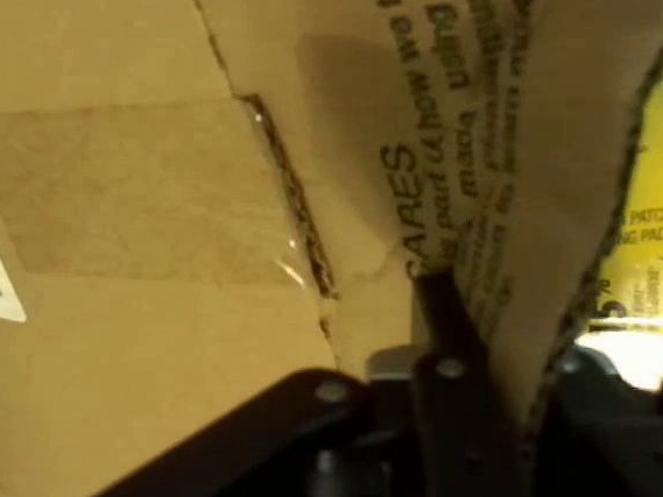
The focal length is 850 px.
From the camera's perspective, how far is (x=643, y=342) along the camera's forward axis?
25.9 cm

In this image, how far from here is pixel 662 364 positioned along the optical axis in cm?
26.1

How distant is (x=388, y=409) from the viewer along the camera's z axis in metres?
0.12

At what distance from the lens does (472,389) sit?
0.12 metres

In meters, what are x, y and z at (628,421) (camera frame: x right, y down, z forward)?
(0.036, 0.021, 0.106)

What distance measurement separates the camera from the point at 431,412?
11.2 cm

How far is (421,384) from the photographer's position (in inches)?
4.83

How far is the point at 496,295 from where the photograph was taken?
0.13 meters

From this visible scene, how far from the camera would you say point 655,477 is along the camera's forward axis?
0.10m

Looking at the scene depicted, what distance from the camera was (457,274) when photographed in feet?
0.53

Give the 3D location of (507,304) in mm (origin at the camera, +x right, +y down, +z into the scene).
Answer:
(26, 8, 128)
